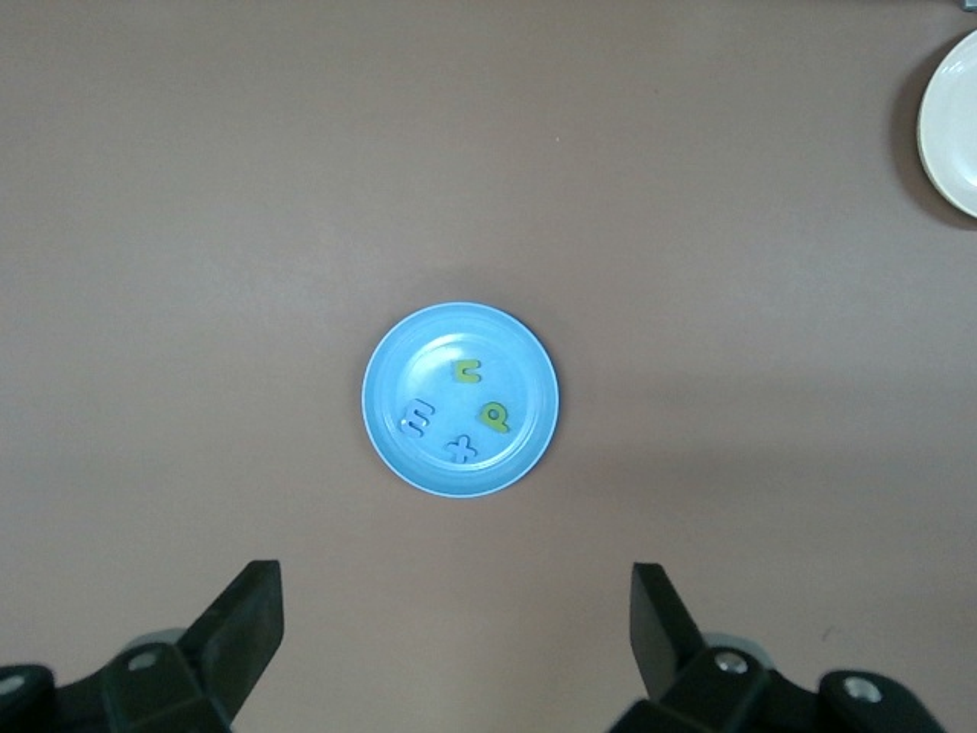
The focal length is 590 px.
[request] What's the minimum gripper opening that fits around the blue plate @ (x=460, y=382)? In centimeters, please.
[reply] ~19.9 cm
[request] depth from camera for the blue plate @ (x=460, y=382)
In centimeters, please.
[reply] ~61.7 cm
